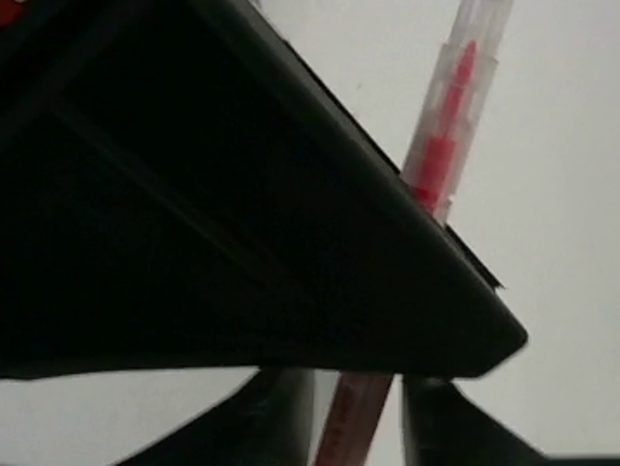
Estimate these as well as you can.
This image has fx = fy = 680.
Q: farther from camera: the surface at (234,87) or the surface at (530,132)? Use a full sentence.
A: Between the surface at (530,132) and the surface at (234,87), the one that lies farther from the camera is the surface at (530,132).
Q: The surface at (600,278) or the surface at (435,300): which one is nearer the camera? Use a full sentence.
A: Of the surface at (600,278) and the surface at (435,300), the shallower in depth is the surface at (435,300).
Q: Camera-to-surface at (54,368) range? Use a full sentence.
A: Along the camera's viewing axis, the surface at (54,368) is 10.0 cm out.
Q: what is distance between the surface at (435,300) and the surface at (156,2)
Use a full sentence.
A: The distance of the surface at (435,300) from the surface at (156,2) is about 5.8 cm.
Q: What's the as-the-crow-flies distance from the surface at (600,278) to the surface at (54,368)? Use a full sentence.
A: Going straight from the surface at (600,278) to the surface at (54,368) covers 26.1 cm.
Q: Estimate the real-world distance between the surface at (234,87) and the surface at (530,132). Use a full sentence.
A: The surface at (234,87) and the surface at (530,132) sit about 27.9 cm from each other.
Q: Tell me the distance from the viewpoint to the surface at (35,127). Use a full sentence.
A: The surface at (35,127) has a depth from the camera of 8.8 cm.
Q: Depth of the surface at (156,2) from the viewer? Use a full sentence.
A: The surface at (156,2) has a depth from the camera of 8.4 cm.
